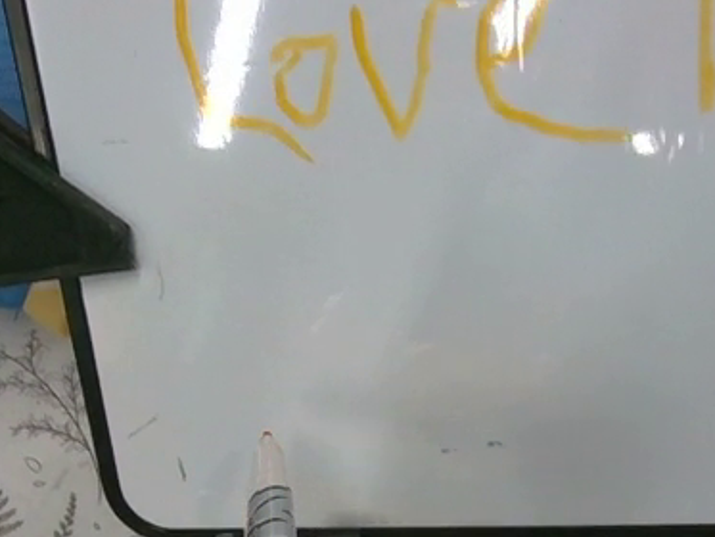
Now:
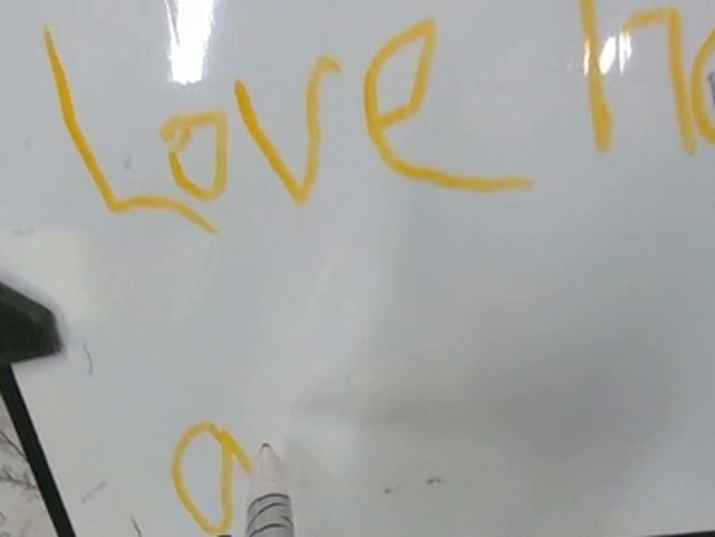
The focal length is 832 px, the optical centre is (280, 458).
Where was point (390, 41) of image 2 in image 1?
out of view
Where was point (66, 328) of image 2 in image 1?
[143, 247]
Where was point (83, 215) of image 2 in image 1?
[179, 135]
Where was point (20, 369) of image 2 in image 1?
[89, 283]
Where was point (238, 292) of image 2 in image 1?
[323, 227]
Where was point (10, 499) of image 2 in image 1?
[48, 449]
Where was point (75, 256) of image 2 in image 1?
[165, 176]
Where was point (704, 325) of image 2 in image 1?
out of view
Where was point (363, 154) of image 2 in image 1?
[466, 94]
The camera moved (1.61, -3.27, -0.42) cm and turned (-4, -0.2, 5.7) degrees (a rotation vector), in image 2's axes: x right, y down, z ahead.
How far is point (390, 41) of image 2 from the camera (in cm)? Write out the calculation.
In image 1: out of view, so can't triangulate
Estimated depth ≈ 18.1 cm
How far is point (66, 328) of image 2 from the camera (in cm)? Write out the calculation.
In image 1: (143, 247)
Lens distortion: small
Corrected for the turn = (143, 247) rotated by (4, 0.2, -5.7) degrees = (120, 199)
Shift in y = 199 - 328 = -129 px
Pixels from centre = 199 - 458 = -259 px
Depth = (focal length · move down - pixels from centre · move ahead) / shift = (832 · (-3.27) - (-259) · (-0.42)) / (-129) = (-2720.64 - 108.78) / (-129) = -2829.42 / (-129) = 21.9 cm
